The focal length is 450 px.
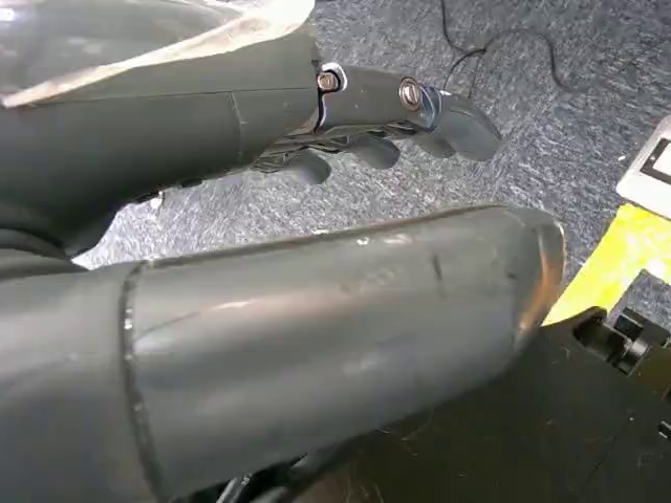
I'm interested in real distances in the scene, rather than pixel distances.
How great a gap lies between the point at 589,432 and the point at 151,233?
1090 mm

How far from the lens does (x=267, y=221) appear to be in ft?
2.85

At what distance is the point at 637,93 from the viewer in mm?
534

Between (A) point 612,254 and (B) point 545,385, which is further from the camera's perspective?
(A) point 612,254

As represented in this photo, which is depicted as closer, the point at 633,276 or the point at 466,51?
the point at 633,276

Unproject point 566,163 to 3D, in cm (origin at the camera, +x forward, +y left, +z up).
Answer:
(56.5, -30.6, 11.6)

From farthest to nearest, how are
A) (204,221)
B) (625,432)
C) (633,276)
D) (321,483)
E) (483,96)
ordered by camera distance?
(204,221), (483,96), (633,276), (625,432), (321,483)

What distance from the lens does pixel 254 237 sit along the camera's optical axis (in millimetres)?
880

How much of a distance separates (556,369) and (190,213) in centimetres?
97.0

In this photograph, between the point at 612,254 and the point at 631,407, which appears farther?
the point at 612,254

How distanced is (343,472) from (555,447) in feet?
0.19

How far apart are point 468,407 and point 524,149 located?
0.57m

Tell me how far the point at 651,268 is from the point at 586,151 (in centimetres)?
17.1

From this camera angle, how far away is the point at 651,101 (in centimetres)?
52.2

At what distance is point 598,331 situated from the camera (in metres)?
0.20

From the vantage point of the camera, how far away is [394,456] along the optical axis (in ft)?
0.32

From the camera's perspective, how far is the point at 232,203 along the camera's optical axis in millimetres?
945

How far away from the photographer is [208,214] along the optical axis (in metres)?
0.98

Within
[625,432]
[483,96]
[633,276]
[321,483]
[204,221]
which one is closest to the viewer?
[321,483]

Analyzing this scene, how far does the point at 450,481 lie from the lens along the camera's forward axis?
0.310 feet

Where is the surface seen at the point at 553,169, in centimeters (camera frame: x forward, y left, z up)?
(57.4, -29.1, 11.0)

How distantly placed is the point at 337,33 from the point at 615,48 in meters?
0.53

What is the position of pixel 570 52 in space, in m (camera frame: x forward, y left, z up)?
(0.602, -0.333, 0.282)
